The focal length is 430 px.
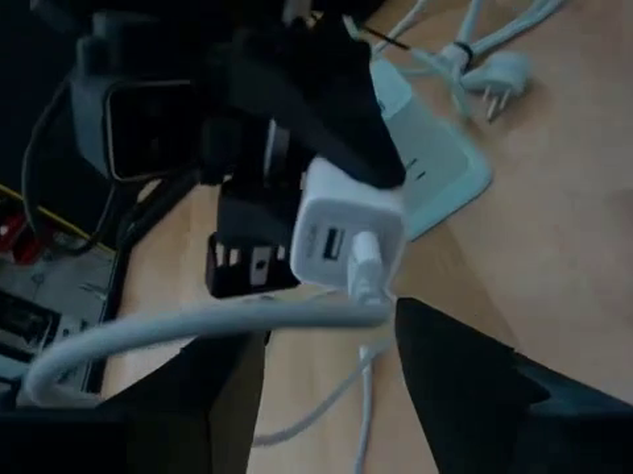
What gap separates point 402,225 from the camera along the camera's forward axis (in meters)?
0.136

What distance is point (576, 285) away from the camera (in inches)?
8.78

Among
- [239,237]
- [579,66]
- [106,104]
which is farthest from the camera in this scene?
[579,66]

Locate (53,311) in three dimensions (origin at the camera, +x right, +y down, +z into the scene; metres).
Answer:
(-2.140, 0.607, 3.313)

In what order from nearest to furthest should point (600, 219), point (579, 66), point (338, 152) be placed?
point (338, 152)
point (600, 219)
point (579, 66)

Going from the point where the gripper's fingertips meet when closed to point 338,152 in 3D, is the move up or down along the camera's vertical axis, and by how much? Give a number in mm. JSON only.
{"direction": "up", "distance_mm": 49}

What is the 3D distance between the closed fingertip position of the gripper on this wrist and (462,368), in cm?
4.3

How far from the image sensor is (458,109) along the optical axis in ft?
1.123

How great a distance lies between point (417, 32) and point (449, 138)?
0.224m

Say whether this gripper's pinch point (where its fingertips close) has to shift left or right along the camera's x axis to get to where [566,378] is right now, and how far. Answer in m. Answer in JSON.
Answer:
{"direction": "right", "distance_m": 0.036}

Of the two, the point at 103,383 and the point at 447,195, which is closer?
the point at 447,195

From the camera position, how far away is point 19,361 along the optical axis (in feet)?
9.526

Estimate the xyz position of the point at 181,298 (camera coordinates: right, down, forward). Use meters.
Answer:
(-0.165, 0.075, 0.509)

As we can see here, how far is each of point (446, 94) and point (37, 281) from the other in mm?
4818

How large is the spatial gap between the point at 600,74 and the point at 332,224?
24.0 cm

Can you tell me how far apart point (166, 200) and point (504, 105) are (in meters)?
0.530

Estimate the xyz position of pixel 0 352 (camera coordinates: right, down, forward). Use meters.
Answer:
(-2.223, 0.813, 2.829)

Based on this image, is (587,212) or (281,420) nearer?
(587,212)

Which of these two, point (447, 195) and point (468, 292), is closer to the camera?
point (468, 292)

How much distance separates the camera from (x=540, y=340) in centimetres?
22.1

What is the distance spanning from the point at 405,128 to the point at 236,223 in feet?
0.399

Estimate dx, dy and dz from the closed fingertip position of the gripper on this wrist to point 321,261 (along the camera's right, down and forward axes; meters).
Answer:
(-0.001, -0.012, 0.033)

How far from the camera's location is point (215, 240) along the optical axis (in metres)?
0.217

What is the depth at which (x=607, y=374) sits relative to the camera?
0.644 ft

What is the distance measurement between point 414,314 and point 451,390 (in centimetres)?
2.0

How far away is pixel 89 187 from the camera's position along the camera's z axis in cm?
131.9

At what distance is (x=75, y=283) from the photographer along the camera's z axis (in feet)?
12.115
